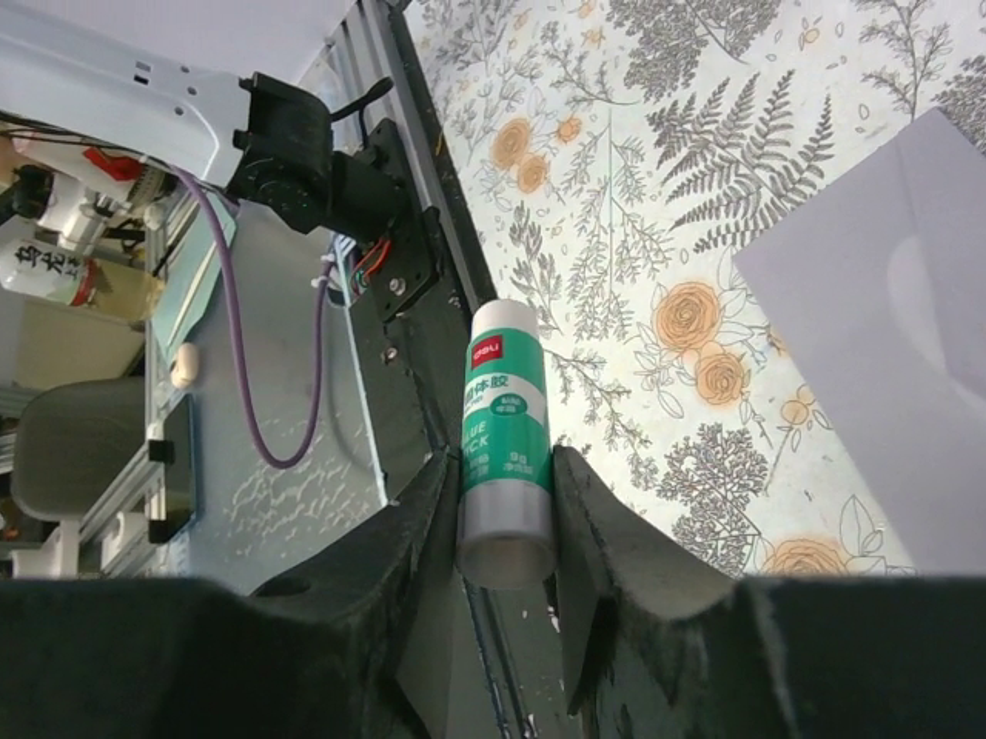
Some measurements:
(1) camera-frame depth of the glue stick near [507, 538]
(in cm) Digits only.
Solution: 11.9
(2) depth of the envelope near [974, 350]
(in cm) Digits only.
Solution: 26.8
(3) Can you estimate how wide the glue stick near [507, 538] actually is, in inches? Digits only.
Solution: 0.7
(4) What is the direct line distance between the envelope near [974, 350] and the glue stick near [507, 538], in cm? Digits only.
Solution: 24.3
